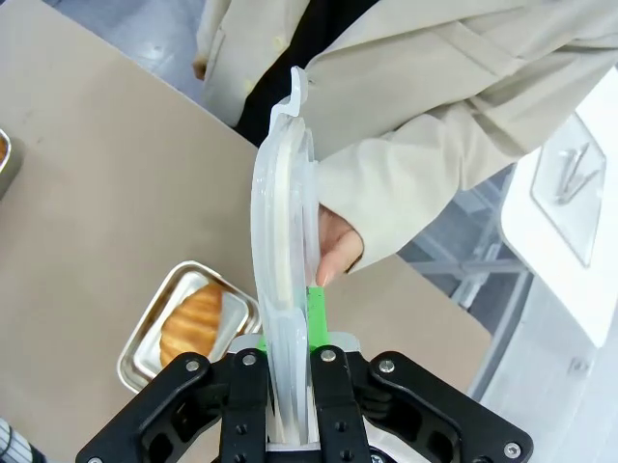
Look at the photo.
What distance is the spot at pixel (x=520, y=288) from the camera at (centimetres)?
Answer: 170.7 cm
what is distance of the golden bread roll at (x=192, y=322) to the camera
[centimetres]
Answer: 40.5 cm
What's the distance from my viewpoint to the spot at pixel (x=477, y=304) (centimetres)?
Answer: 163.5 cm
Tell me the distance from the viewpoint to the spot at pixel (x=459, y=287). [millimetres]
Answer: 1615 mm
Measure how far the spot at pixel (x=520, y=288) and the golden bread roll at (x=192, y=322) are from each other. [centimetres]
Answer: 186.8 cm
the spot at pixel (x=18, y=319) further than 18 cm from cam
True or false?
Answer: true
